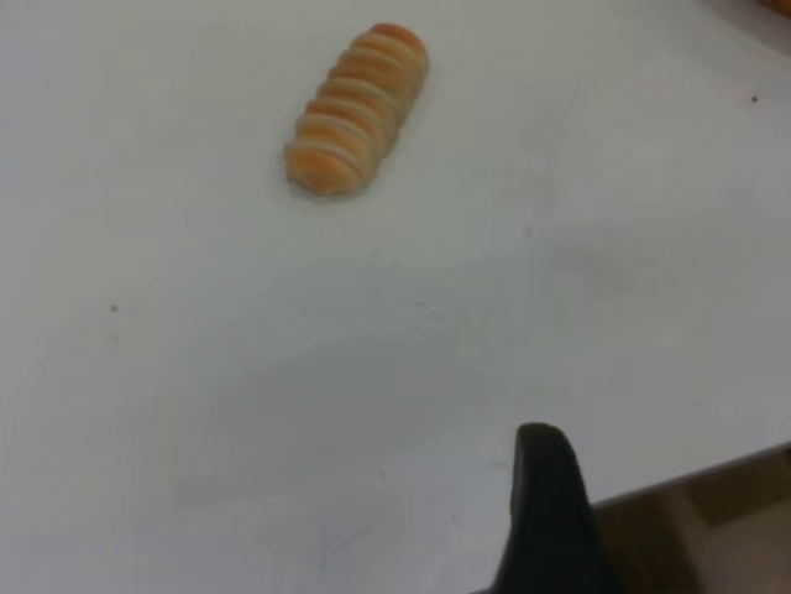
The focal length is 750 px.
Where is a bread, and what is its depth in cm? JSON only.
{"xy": [347, 129], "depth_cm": 50.1}
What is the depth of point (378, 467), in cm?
43.1
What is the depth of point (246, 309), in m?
0.48
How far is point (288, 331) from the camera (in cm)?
47.3
